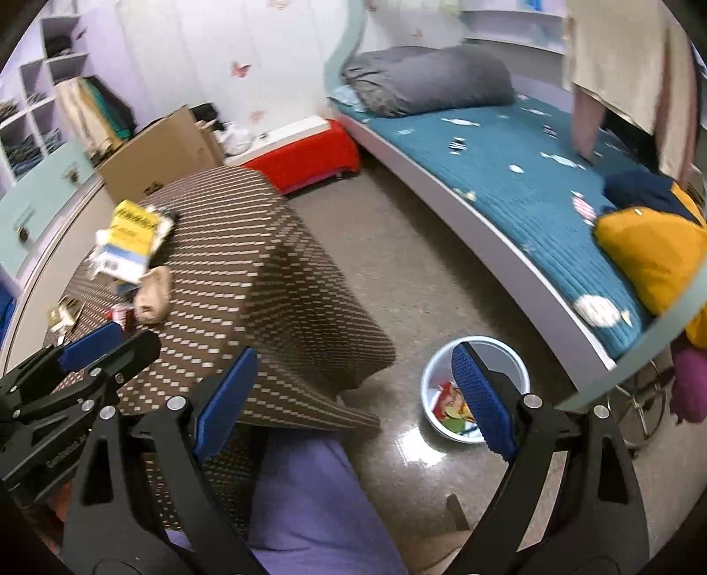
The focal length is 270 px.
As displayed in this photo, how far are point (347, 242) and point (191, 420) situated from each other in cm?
122.1

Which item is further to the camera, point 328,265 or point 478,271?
point 478,271

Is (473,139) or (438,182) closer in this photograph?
(438,182)

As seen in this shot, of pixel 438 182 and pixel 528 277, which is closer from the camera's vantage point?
pixel 528 277

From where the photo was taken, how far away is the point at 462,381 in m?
0.101

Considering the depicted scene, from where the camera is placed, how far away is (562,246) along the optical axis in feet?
1.555

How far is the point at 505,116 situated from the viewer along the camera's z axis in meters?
1.032

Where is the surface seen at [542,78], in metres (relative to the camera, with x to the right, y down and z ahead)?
(1.159, -1.205, 1.054)

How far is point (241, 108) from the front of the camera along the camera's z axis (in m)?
1.393

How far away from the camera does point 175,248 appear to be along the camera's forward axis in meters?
0.273

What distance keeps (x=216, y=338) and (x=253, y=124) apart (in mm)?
1754

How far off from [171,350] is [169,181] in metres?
1.099

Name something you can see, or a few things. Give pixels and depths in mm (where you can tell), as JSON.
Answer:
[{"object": "white bin", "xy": [430, 385]}, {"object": "bed", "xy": [507, 177], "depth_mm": 682}, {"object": "purple-clad leg", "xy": [305, 496], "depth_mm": 257}]

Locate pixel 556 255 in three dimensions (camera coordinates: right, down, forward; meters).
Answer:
(0.429, -0.037, 0.465)

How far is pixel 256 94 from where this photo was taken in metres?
1.368

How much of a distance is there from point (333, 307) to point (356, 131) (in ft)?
4.248

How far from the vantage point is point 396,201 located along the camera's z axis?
1.396 metres

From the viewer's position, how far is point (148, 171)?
85.2 centimetres
